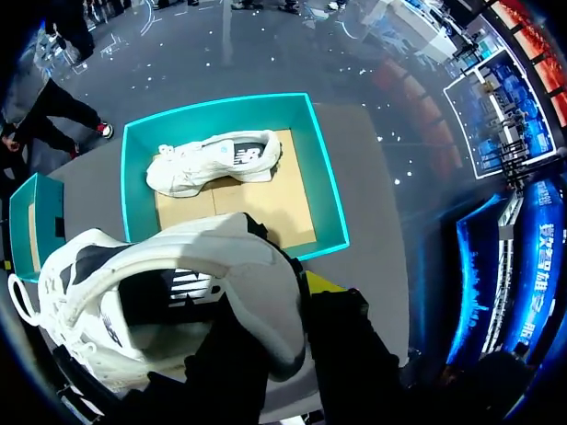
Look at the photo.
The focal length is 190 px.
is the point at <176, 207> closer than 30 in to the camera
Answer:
Yes
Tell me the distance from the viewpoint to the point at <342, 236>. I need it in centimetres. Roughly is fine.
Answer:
32 cm
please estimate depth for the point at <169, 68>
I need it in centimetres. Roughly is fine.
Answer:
41 cm
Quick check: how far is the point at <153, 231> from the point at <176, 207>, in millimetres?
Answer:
77 mm
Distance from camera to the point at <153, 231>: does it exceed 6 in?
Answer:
Yes
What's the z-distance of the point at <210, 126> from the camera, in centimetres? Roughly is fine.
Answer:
36 cm
